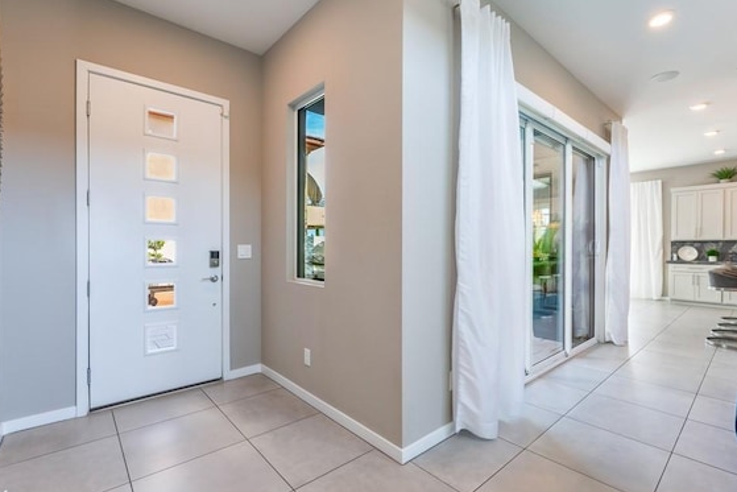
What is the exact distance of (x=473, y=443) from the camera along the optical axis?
80.6 inches

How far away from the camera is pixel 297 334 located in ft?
9.10

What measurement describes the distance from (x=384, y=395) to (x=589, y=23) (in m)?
3.15

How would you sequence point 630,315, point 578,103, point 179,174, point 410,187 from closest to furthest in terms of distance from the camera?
point 410,187, point 179,174, point 578,103, point 630,315

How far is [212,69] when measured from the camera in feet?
10.2

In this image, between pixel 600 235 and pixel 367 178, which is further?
pixel 600 235

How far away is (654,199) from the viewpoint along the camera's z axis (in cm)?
742

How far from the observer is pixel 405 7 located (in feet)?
6.36

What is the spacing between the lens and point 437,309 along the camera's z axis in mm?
2077

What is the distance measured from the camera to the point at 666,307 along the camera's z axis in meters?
6.45

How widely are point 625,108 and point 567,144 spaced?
152cm

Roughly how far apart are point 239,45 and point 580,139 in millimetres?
3389

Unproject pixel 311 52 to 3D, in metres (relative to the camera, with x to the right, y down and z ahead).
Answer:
(-0.41, -1.42, 2.67)

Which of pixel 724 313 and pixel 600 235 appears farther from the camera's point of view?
pixel 724 313

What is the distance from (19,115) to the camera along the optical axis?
7.50 feet

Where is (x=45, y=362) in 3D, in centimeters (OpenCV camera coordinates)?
(-210, 76, 234)

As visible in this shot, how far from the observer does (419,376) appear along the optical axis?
1983 millimetres

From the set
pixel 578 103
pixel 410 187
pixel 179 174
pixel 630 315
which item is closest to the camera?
pixel 410 187

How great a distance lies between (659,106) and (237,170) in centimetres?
489

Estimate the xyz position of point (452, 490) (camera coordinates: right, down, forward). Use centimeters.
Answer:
(41, 117, 165)

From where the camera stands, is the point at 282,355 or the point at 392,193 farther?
the point at 282,355

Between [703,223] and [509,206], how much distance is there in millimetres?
7233

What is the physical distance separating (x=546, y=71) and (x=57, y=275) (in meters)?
4.09
